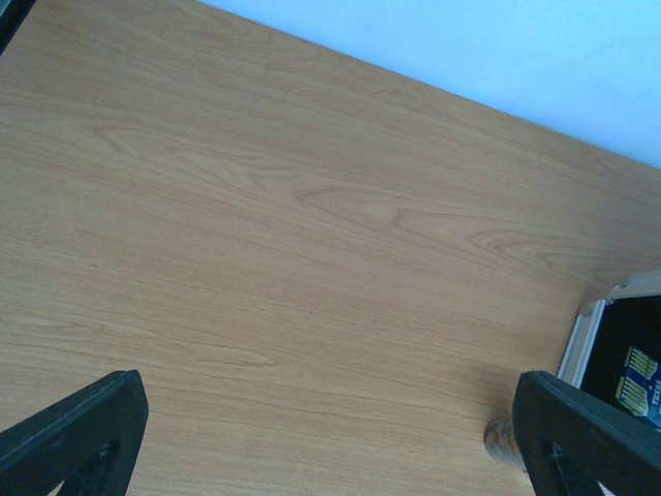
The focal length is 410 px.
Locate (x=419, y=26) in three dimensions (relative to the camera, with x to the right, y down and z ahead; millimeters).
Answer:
(104, -250, 447)

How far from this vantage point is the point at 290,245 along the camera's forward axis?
0.400m

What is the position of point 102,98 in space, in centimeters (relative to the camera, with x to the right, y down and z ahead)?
(-22.1, -15.0, 39.5)

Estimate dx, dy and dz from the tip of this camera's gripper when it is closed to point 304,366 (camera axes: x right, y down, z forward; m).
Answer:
(-0.021, 0.071, 0.271)

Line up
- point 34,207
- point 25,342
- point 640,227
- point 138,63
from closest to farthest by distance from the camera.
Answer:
point 25,342 < point 34,207 < point 138,63 < point 640,227

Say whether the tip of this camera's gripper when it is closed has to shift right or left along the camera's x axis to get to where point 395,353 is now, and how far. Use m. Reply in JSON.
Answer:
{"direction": "right", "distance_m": 0.066}

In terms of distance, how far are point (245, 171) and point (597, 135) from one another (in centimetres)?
48.9

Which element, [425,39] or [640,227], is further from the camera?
[640,227]

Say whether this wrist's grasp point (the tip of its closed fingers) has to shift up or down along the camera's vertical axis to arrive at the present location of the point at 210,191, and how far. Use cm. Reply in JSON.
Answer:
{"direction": "up", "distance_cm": 9.2}

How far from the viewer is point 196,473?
317 mm

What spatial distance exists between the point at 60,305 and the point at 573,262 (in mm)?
547

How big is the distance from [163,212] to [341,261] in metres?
0.176

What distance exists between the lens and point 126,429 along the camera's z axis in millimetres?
87

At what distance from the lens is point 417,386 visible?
0.389 meters

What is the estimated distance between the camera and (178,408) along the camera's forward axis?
12.91 inches

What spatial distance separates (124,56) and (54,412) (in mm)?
448

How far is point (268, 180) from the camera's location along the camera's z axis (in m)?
0.415

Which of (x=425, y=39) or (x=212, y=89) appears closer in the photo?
(x=212, y=89)

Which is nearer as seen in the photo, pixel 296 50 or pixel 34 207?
pixel 34 207

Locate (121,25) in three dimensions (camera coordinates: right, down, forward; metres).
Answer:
(-0.220, -0.241, 0.428)

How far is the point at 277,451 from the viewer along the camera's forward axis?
33.8 centimetres

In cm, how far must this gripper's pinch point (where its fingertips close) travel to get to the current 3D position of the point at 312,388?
28.2

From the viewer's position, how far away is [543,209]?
0.506 metres

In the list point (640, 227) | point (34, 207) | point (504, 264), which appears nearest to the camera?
point (34, 207)

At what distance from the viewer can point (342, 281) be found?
0.402 metres

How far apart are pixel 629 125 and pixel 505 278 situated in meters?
0.288

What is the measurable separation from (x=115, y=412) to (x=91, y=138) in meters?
0.375
